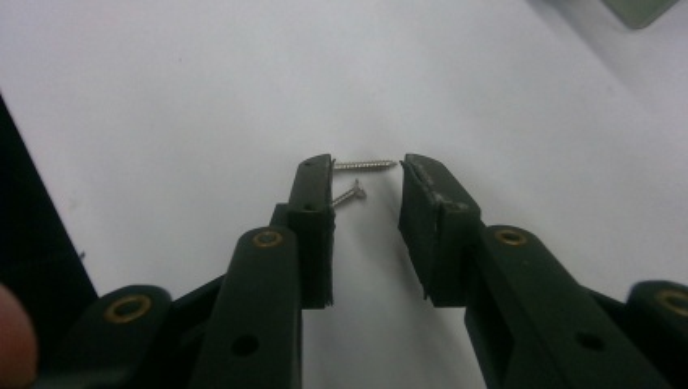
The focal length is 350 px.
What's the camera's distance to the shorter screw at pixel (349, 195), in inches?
About 4.8 inches from the camera.

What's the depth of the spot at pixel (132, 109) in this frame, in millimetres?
Around 135 millimetres.

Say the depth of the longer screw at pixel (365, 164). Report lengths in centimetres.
I'd estimate 12.2 centimetres.

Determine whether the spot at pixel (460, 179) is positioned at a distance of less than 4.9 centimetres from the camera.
no

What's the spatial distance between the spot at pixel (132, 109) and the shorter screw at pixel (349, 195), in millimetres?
That's roughly 91 millimetres.

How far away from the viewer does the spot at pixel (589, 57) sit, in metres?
It's 0.123 metres away.

